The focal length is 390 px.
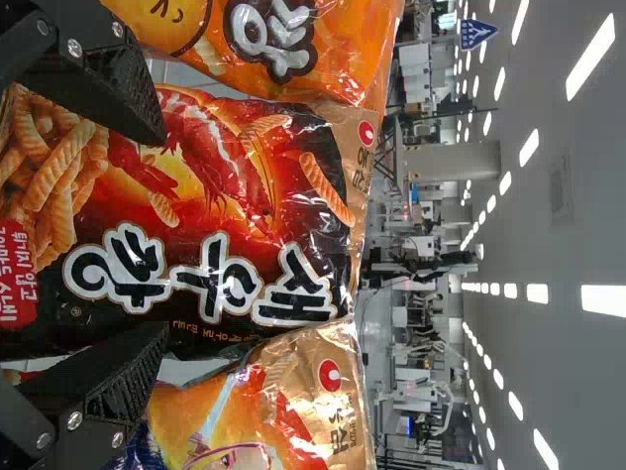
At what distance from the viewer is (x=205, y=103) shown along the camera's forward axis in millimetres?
208

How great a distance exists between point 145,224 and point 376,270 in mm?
4281

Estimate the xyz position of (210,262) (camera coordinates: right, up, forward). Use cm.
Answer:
(-5.1, -1.4, 19.6)

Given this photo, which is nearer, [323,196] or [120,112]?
[120,112]

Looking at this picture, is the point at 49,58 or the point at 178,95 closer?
the point at 49,58

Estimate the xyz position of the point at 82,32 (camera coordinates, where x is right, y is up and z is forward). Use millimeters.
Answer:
(-65, 57, 109)

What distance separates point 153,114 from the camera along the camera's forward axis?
0.15 metres

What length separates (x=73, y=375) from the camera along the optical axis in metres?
0.10

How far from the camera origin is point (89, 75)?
11.3 centimetres

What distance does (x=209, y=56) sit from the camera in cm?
22.7

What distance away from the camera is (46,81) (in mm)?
116

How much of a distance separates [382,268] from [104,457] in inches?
171.45

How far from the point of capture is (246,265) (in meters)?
0.20

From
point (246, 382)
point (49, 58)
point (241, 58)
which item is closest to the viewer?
point (49, 58)

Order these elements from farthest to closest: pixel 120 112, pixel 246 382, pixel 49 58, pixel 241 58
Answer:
pixel 241 58 > pixel 246 382 > pixel 120 112 > pixel 49 58

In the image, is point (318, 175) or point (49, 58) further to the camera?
point (318, 175)

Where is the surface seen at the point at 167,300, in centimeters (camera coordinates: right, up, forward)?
(-7.2, -3.3, 19.4)

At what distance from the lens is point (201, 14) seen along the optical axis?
219 mm

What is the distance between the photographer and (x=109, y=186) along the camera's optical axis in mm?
189

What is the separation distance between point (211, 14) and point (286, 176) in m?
0.11

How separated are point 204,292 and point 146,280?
1.11 inches

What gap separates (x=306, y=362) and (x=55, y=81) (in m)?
0.15

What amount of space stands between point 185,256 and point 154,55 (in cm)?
12.5
